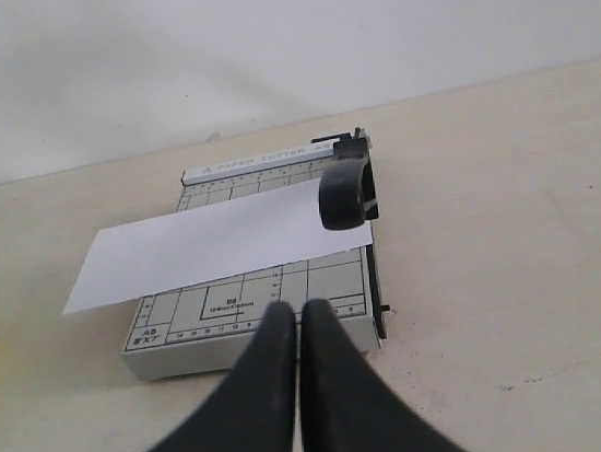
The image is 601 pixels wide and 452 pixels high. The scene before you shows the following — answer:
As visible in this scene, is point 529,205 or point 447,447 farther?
point 529,205

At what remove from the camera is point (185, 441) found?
2.71 inches

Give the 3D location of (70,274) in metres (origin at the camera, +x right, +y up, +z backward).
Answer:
(-0.227, -0.047, -0.539)

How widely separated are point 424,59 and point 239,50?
21.0 cm

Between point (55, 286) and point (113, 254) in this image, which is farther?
point (55, 286)

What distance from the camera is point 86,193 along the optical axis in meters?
0.665

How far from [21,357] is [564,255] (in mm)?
439

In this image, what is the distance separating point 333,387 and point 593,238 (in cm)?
37.7

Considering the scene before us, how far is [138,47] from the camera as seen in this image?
2.004 ft

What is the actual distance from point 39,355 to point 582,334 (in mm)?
412

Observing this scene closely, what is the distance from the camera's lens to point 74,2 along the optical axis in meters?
0.581

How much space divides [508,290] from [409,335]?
7.7 centimetres

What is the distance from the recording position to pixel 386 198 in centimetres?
49.8

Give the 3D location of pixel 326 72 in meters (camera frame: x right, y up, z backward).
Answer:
(0.030, 0.178, -0.618)

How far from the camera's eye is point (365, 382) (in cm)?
8.5

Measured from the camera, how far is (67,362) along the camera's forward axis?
1.455 ft

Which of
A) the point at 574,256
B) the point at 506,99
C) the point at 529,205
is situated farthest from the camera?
the point at 506,99

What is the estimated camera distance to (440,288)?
0.398 metres

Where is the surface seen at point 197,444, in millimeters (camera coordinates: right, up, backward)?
(-13, -27, -68)

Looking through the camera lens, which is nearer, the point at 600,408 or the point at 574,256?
the point at 600,408

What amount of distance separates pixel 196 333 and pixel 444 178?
26.5 centimetres

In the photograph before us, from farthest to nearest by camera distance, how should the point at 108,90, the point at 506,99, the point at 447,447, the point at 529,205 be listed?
the point at 108,90, the point at 506,99, the point at 529,205, the point at 447,447

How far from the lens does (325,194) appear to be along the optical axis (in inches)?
8.54
